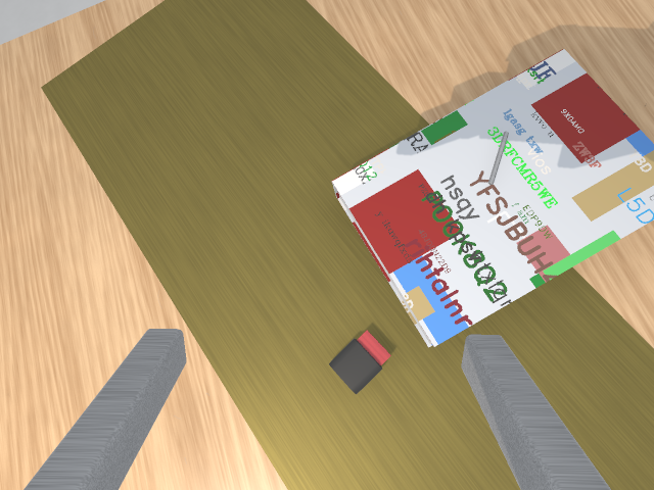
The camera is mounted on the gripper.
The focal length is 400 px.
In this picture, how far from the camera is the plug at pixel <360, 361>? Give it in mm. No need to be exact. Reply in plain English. Roughly 265 mm.
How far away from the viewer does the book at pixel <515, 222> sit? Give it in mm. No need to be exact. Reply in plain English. Around 254 mm.
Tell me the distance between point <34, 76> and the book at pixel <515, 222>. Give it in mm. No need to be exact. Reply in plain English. Somewhere around 440 mm.
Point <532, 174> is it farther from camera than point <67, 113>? no
